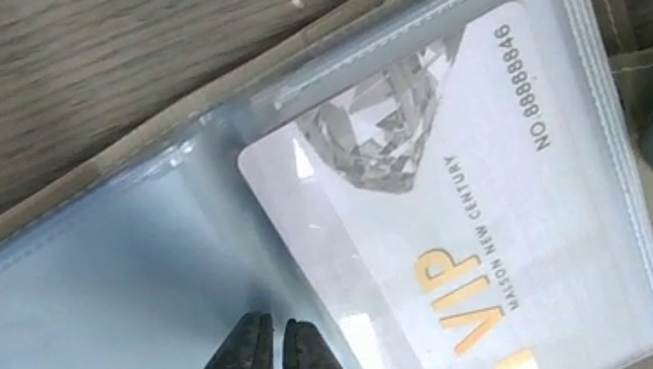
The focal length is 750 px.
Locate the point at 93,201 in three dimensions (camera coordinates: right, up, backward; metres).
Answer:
(-0.041, -0.003, -0.129)

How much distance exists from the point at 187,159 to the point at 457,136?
47 mm

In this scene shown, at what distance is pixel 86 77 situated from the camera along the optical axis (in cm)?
12.7

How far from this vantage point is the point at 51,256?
0.130 meters

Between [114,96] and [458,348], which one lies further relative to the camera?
[458,348]

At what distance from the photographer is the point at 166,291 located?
0.447ft

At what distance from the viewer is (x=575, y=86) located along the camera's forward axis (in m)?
0.136

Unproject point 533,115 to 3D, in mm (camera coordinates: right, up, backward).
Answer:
(36, 12, -135)

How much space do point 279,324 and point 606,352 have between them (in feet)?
0.237

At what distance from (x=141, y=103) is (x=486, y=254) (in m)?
0.070

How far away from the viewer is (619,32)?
15.3 centimetres

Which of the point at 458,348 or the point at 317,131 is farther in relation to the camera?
the point at 458,348

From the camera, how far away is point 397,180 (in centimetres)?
13.4

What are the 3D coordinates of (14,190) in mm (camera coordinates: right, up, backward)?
(-55, -1, -130)

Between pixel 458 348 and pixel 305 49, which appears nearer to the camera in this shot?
pixel 305 49

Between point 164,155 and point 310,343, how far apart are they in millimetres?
41

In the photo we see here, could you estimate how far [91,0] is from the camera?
0.123 metres

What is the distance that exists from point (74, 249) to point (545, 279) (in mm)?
90

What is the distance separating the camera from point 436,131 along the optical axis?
0.132 m

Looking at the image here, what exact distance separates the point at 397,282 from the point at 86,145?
0.204ft

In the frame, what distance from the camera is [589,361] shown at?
16.2 centimetres
